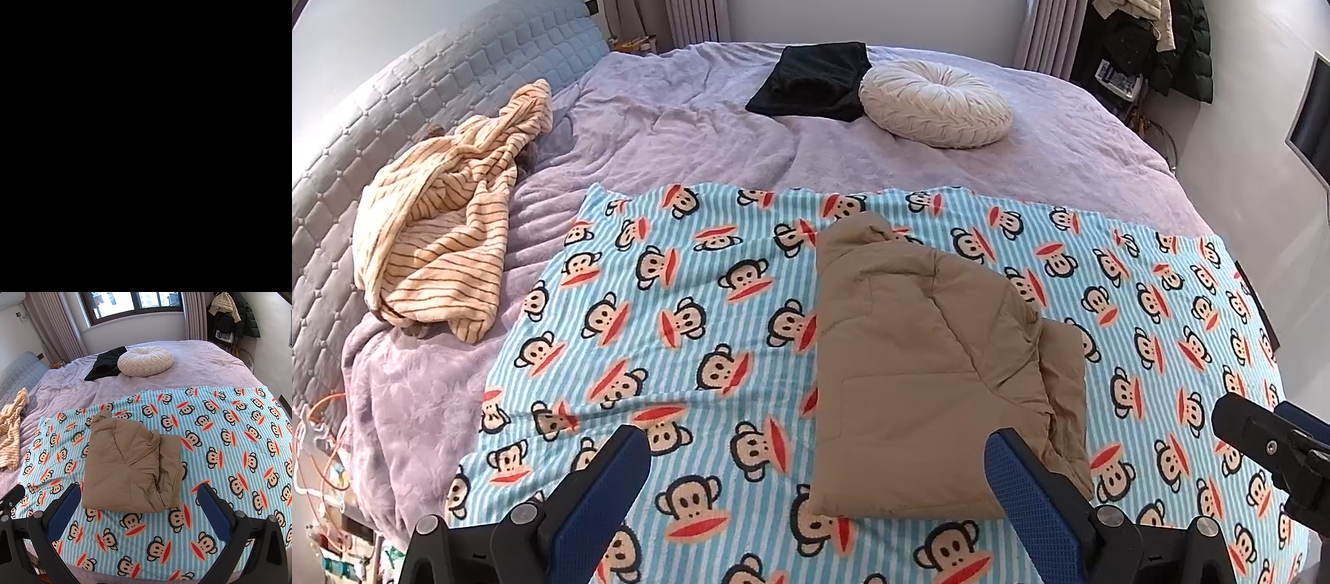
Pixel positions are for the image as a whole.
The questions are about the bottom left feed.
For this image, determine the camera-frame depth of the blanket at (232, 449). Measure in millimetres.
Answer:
439 millimetres
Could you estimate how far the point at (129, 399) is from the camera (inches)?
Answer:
26.2 inches
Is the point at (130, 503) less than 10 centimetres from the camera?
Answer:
No
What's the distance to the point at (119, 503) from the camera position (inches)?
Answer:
11.8 inches
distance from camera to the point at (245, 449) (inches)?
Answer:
16.8 inches
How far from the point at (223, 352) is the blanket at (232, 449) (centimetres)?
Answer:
96.8 centimetres
